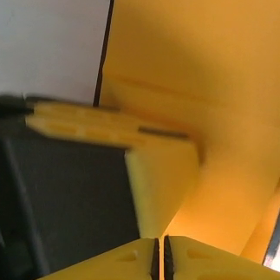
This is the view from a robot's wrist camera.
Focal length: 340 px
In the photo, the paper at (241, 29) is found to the right of the gripper.
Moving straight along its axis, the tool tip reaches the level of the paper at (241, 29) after 6.2 cm.
